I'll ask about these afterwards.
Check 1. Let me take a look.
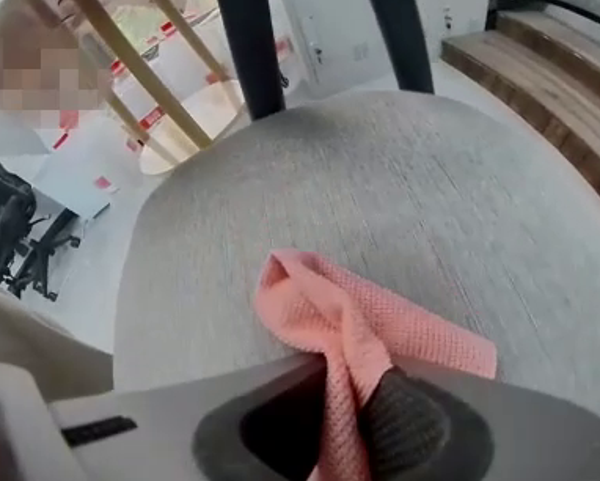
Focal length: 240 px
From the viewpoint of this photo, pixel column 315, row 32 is 67.2 centimetres away.
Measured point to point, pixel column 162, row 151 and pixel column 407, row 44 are 75.6 centimetres apart.
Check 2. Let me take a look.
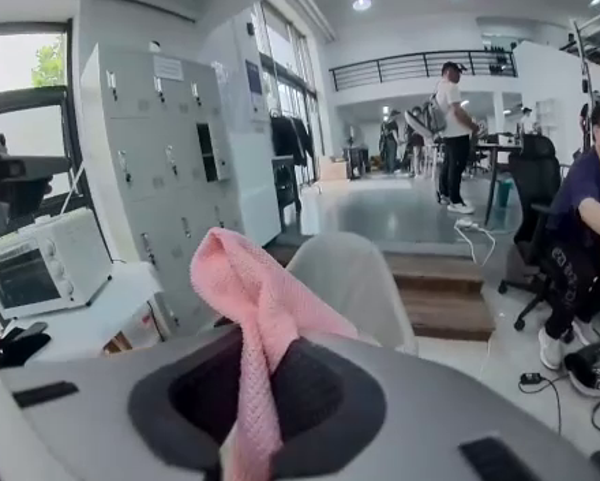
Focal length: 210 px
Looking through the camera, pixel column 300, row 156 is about 289.8 centimetres away.
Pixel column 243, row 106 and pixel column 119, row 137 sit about 181.6 centimetres from each other.
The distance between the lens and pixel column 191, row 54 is 134.7 centimetres.
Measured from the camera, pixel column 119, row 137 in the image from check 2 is 69.7 centimetres away.
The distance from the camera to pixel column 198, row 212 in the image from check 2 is 122.8 centimetres.
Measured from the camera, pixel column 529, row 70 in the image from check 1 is 48.0 centimetres away.
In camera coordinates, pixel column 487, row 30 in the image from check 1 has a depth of 64.1 centimetres.
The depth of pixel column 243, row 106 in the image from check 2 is 210.9 centimetres.
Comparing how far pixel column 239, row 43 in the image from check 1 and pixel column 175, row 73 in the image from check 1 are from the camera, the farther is pixel column 175, row 73 in the image from check 1.
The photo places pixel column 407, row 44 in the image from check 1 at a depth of 15.8 centimetres.
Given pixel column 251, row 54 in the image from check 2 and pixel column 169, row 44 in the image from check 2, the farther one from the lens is pixel column 251, row 54 in the image from check 2.
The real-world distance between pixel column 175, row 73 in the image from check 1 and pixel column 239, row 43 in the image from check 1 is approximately 102.8 centimetres.
